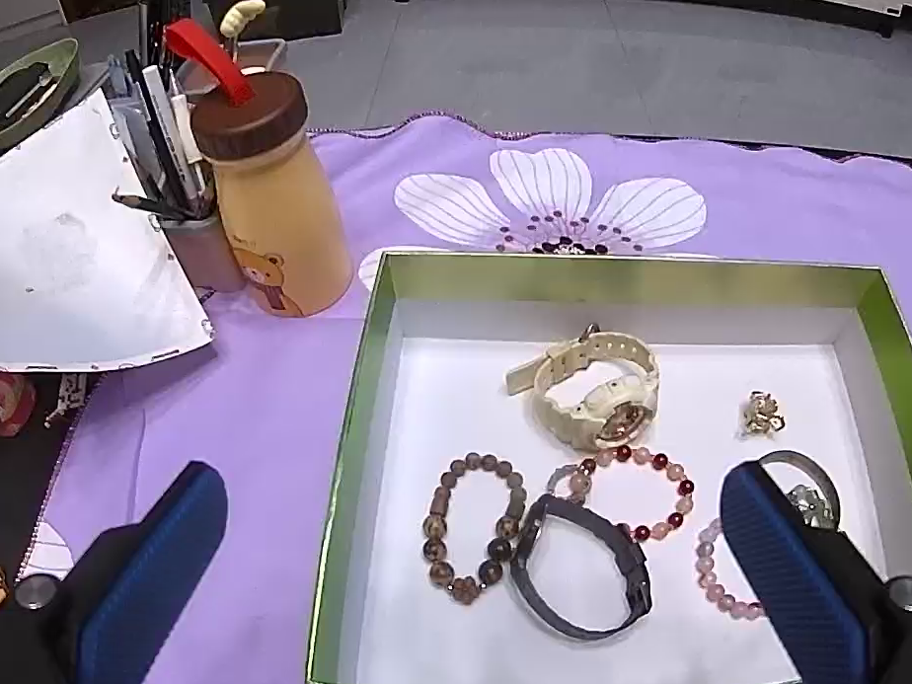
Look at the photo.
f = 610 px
* **deeper object, the black watch at column 632, row 564 vs the gold charm at column 764, row 421:** The gold charm.
* **the cream watch at column 616, row 408 - width:** 6 centimetres.
* **Distance (the box at column 797, row 332, the gold charm at column 764, row 421):** 7 centimetres.
